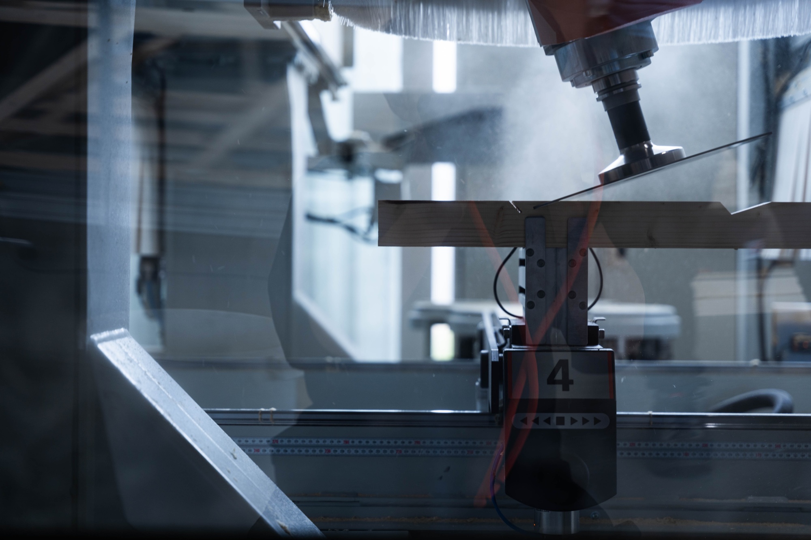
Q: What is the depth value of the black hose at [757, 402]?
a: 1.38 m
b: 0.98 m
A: a
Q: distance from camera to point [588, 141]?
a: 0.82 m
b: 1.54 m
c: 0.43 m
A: b
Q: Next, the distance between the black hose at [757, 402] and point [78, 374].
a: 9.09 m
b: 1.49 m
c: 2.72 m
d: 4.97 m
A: b
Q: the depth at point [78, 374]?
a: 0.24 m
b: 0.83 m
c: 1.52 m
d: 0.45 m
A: b
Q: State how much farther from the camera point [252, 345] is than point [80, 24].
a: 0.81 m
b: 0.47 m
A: a
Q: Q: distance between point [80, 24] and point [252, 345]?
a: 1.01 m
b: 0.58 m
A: a
